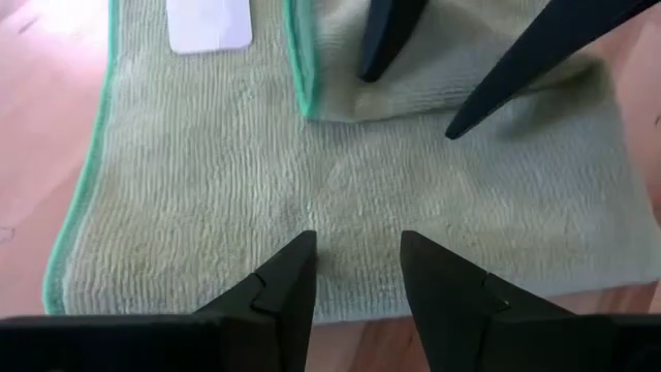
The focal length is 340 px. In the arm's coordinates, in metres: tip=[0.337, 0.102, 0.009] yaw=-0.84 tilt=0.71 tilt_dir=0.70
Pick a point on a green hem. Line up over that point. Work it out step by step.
Green hem: pixel (56, 270)
Where the gripper would land: (359, 255)
Error right in the image ≈ -0.110 m
Error up in the image ≈ -0.006 m
Image right, in the arm's axes = (cos(yaw), sin(yaw)) = (cos(-0.84), sin(-0.84)) = (0.667, -0.745)
Image up, in the arm's axes = (-sin(yaw), cos(yaw)) = (0.745, 0.667)
Move = error right × image right + error up × image up = -0.110 × (0.667, -0.745) + (-0.006) × (0.745, 0.667) = (-0.078, 0.078) m
Goal = tip + move = (0.337, 0.102) + (-0.078, 0.078) = (0.259, 0.180) m
Distance to move = √((-0.078)² + 0.078²) = 0.110 m
Already lined up (within 0.02 m)? 0.110 ≥ 0.02, so no
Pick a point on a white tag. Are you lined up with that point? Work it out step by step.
White tag: pixel (210, 26)
Where the gripper would land: (359, 255)
Error right in the image ≈ -0.066 m
Error up in the image ≈ 0.103 m
Image right, in the arm's axes = (cos(yaw), sin(yaw)) = (cos(-0.84), sin(-0.84)) = (0.667, -0.745)
Image up, in the arm's axes = (-sin(yaw), cos(yaw)) = (0.745, 0.667)
Move = error right × image right + error up × image up = -0.066 × (0.667, -0.745) + 0.103 × (0.745, 0.667) = (0.033, 0.118) m
Goal = tip + move = (0.337, 0.102) + (0.033, 0.118) = (0.370, 0.220) m
Distance to move = √(0.033² + 0.118²) = 0.123 m
Lined up (within 0.02 m)? 0.123 ≥ 0.02, so no
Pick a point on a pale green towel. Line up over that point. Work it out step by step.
Pale green towel: pixel (217, 175)
Where the gripper would land: (359, 255)
Error right in the image ≈ -0.056 m
Error up in the image ≈ 0.032 m
Image right, in the arm's axes = (cos(yaw), sin(yaw)) = (cos(-0.84), sin(-0.84)) = (0.667, -0.745)
Image up, in the arm's axes = (-sin(yaw), cos(yaw)) = (0.745, 0.667)
Move = error right × image right + error up × image up = -0.056 × (0.667, -0.745) + 0.032 × (0.745, 0.667) = (-0.014, 0.063) m
Goal = tip + move = (0.337, 0.102) + (-0.014, 0.063) = (0.323, 0.165) m
Distance to move = √((-0.014)² + 0.063²) = 0.065 m
Already lined up (within 0.02 m)? 0.065 ≥ 0.02, so no
